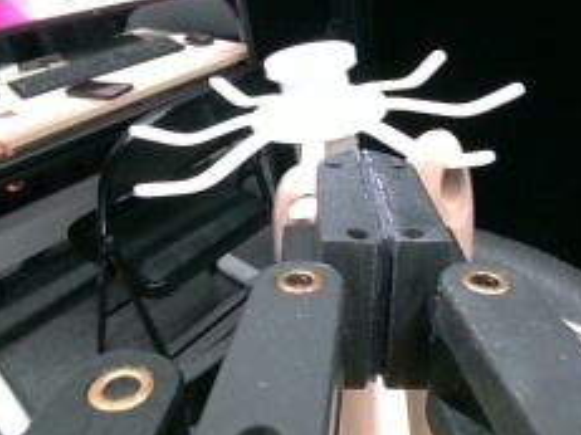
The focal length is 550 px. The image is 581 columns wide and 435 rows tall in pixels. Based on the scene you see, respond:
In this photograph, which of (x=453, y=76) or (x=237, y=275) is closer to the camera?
(x=453, y=76)

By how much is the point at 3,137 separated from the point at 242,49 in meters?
0.621

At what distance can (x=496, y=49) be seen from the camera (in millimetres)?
1287

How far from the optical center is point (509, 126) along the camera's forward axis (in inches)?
53.95

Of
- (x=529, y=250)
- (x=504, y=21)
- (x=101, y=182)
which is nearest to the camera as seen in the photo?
(x=101, y=182)

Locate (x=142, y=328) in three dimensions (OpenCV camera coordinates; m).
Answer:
(-0.451, 0.338, 1.717)

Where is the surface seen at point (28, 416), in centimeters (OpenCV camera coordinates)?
(-67.7, 51.6, 147.5)

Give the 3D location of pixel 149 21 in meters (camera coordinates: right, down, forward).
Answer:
(-0.473, -0.665, 1.855)

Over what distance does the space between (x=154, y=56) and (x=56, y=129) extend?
456 millimetres

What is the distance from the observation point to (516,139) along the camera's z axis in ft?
4.494

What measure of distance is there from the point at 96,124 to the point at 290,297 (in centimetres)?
112.6

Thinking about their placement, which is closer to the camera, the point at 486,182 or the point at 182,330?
the point at 486,182

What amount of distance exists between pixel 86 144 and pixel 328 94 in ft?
3.303

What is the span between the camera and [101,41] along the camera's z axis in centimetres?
169.6

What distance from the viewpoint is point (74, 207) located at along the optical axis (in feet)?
5.643

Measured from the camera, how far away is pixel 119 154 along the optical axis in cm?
101.8

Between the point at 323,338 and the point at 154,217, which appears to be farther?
the point at 154,217

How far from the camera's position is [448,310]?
74 mm

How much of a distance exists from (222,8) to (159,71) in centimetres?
54.6

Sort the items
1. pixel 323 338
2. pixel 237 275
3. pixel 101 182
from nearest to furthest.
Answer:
pixel 323 338 < pixel 101 182 < pixel 237 275

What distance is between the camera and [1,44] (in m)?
1.566

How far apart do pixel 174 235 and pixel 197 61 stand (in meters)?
0.449

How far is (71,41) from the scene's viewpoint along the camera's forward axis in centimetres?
170.6
